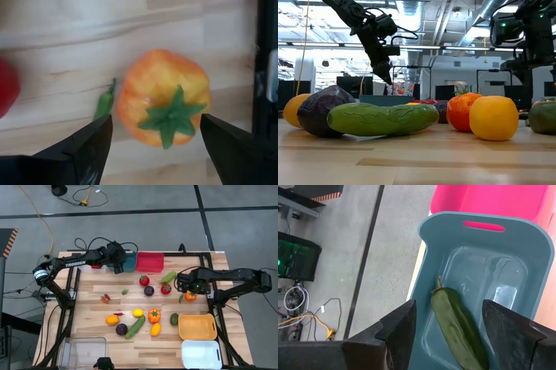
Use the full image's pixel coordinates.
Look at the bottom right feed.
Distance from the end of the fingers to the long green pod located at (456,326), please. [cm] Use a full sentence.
The long green pod located at (456,326) is located 10.9 cm from the end effector's fingertips.
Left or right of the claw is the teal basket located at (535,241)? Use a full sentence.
Relative to my fingers, the teal basket located at (535,241) is on my right.
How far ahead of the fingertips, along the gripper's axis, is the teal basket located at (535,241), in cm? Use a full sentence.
Measured along the approach axis, the fingertips are short of the teal basket located at (535,241) by 6.0 cm.
